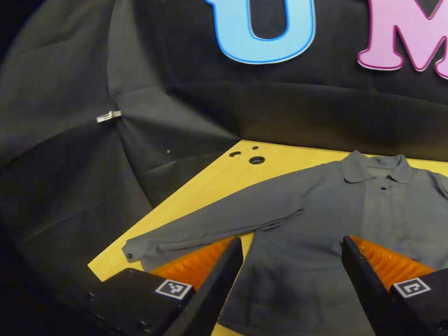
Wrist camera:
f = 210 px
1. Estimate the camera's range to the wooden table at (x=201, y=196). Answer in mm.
557 mm.
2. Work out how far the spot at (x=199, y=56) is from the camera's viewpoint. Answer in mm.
595 mm.
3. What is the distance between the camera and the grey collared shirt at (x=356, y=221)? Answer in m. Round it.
0.34 m.
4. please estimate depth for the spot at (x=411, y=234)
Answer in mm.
255 mm.
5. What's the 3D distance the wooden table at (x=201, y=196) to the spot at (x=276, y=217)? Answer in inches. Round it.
9 in.
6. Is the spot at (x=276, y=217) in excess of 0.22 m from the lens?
Yep.
